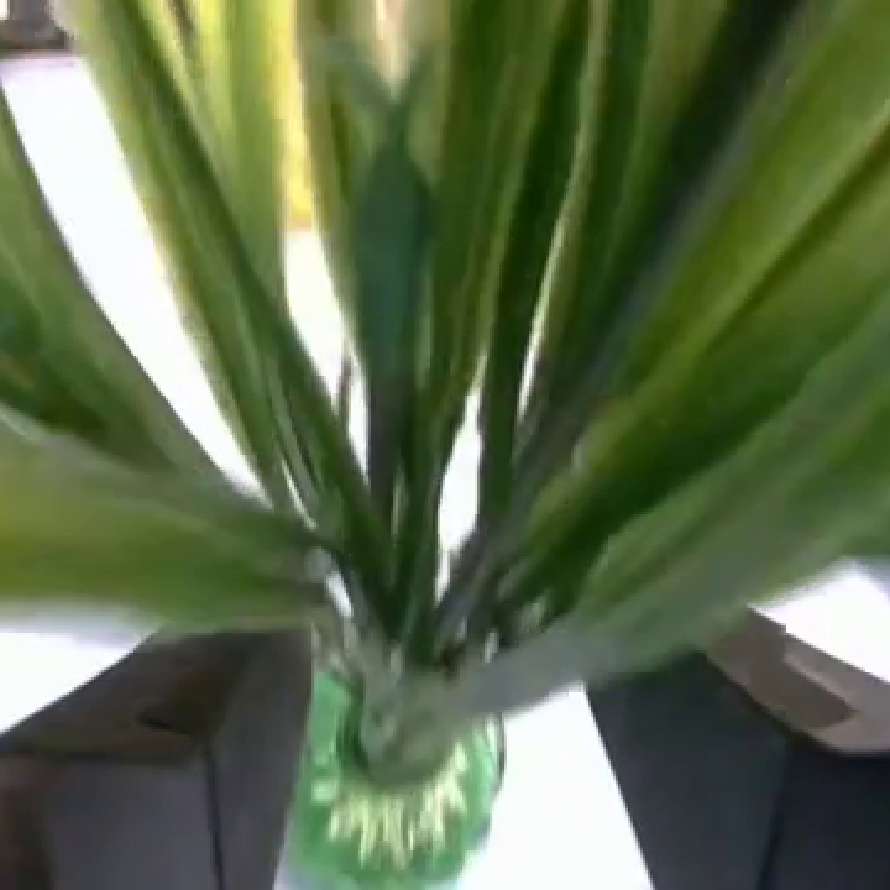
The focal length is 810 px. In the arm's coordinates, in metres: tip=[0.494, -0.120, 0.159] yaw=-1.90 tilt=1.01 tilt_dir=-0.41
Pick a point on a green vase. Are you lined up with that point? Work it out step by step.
Green vase: at (381, 836)
Going straight down, the gripper lands at: (463, 573)
Offset right in the image ≈ 0.002 m
Offset up in the image ≈ -0.013 m
Image right, in the arm's axes = (cos(yaw), sin(yaw)) = (cos(-1.90), sin(-1.90)) = (-0.323, -0.946)
Image up, in the arm's axes = (-sin(yaw), cos(yaw)) = (0.946, -0.323)
Move = offset right × image right + offset up × image up = 0.002 × (-0.323, -0.946) + (-0.013) × (0.946, -0.323) = (-0.013, 0.002) m
New position = tip + move = (0.494, -0.120) + (-0.013, 0.002) = (0.481, -0.118) m
Length of the move = √((-0.013)² + 0.002²) = 0.013 m
Lined up (within 0.02 m)? 0.013 < 0.02, so yes
